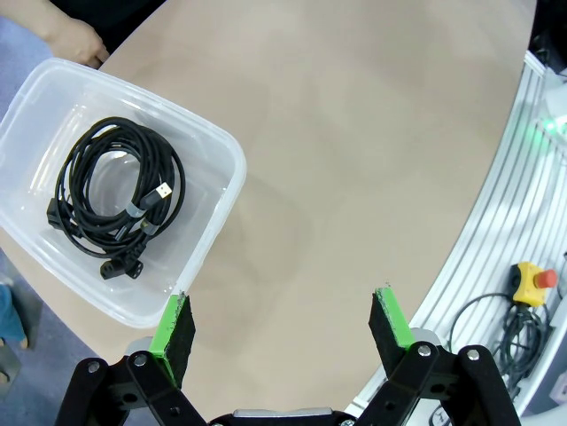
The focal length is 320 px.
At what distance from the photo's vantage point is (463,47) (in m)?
0.457

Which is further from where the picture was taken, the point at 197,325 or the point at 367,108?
the point at 367,108

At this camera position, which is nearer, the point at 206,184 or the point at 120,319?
the point at 120,319

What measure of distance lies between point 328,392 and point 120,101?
0.450m

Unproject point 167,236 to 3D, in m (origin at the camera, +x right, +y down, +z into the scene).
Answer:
(-0.146, 0.022, 0.388)

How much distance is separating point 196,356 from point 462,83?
0.575 metres

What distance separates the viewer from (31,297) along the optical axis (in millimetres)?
1181

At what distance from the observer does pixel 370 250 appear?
404 millimetres

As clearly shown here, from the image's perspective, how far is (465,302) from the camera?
549mm

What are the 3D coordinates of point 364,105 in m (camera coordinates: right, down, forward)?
(0.115, -0.161, 0.429)

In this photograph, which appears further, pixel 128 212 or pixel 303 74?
pixel 303 74

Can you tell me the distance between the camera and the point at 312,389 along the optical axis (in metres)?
0.377

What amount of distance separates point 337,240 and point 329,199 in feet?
0.174

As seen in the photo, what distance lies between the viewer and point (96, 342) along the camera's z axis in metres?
0.369

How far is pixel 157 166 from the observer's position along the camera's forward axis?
32.7 cm

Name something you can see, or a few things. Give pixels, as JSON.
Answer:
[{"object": "clear plastic bin", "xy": [222, 163]}]

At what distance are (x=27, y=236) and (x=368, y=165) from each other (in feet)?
1.424

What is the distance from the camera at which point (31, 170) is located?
36.8cm
